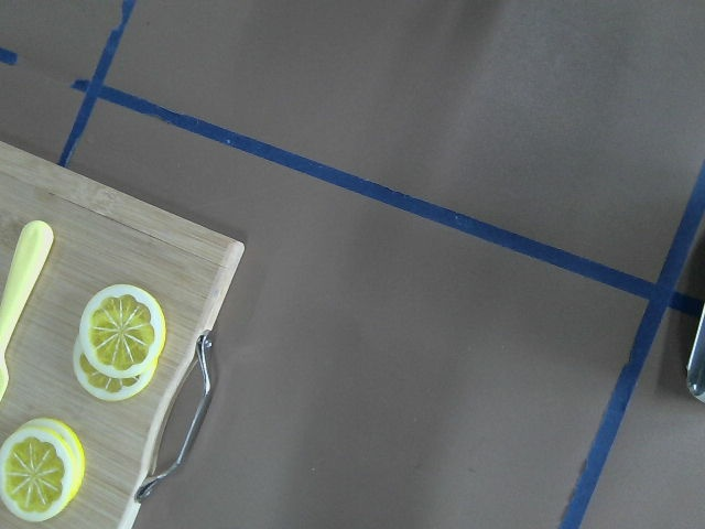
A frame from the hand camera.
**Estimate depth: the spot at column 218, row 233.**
0.344 m

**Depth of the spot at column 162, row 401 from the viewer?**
0.326 m

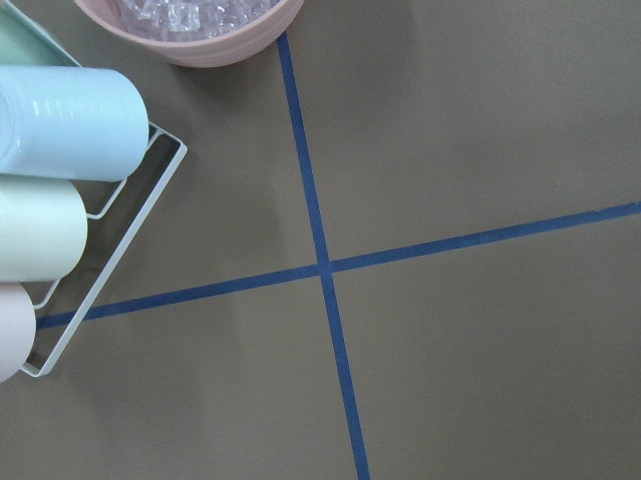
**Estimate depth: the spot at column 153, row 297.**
0.392 m

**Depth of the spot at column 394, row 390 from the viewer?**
0.378 m

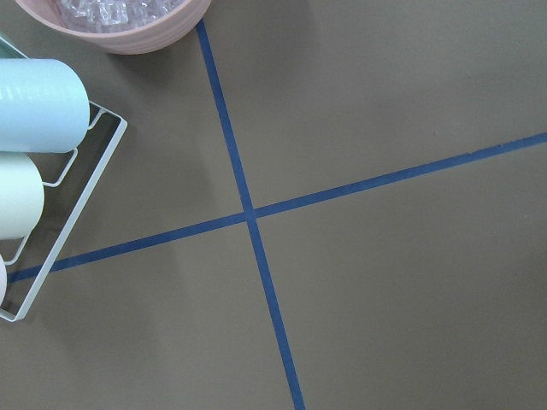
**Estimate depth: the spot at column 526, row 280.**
0.392 m

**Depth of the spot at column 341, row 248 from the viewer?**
0.396 m

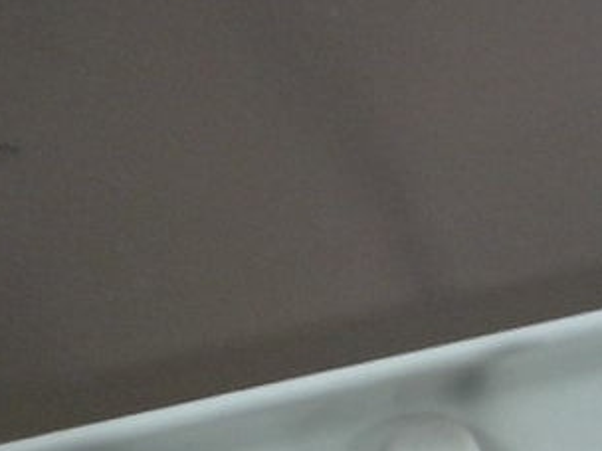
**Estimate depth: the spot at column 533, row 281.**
0.161 m

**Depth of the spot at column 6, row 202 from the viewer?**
0.169 m

